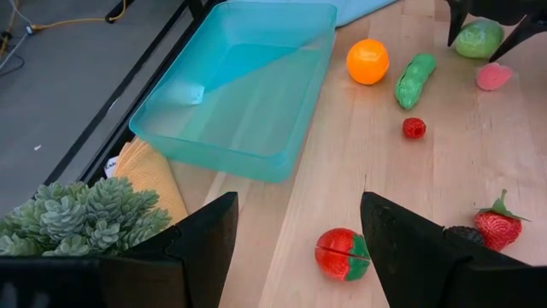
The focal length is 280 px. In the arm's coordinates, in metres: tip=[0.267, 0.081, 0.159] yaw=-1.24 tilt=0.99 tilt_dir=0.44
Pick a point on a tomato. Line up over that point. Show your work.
Tomato: pixel (343, 255)
Spot straight below the gripper: (318, 290)
Error right in the image ≈ 0.022 m
Error up in the image ≈ 0.019 m
Image right, in the arm's axes = (cos(yaw), sin(yaw)) = (cos(-1.24), sin(-1.24)) = (0.325, -0.946)
Image up, in the arm's axes = (-sin(yaw), cos(yaw)) = (0.946, 0.325)
Move = error right × image right + error up × image up = 0.022 × (0.325, -0.946) + 0.019 × (0.946, 0.325) = (0.025, -0.015) m
Target = tip + move = (0.267, 0.081) + (0.025, -0.015) = (0.292, 0.066) m
Length of the move = √(0.025² + (-0.015)²) = 0.029 m
Lined up to begin with (within 0.02 m)? 0.029 ≥ 0.02, so no
